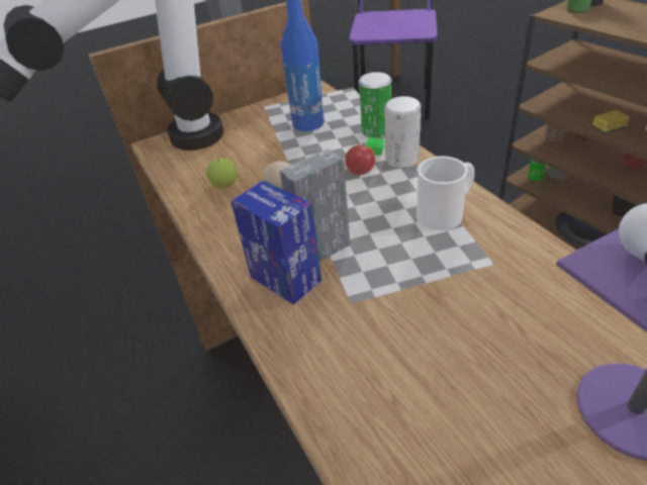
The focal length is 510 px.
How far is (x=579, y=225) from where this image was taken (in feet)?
6.76

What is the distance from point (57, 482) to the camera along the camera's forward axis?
1476 millimetres

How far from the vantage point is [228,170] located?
3.223 ft

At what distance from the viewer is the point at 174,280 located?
2063 mm

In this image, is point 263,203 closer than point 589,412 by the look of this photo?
No

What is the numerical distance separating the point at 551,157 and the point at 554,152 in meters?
0.04

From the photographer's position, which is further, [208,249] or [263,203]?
[208,249]

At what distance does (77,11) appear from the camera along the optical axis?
93.8 cm

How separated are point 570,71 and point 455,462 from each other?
5.027ft

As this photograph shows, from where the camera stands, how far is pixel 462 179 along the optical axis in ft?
2.65

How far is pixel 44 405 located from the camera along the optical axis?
5.493 ft

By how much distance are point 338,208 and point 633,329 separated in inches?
17.20

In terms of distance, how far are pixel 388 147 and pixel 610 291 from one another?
600 mm

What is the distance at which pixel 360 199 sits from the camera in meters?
0.95

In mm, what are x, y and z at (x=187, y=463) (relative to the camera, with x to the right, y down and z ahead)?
(-393, 638, 1484)

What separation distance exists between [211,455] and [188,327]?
1.679 feet

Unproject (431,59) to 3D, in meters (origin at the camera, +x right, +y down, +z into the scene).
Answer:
(0.549, -0.935, 2.619)

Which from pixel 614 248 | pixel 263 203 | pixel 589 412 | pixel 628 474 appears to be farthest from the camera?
pixel 263 203

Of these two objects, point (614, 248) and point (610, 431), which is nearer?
point (614, 248)

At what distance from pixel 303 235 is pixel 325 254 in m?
0.12

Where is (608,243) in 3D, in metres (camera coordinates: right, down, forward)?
(0.276, 0.000, 0.499)

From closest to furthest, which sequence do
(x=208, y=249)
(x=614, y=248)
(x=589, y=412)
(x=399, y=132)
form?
(x=614, y=248) → (x=589, y=412) → (x=208, y=249) → (x=399, y=132)

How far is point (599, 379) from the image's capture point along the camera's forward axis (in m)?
0.62
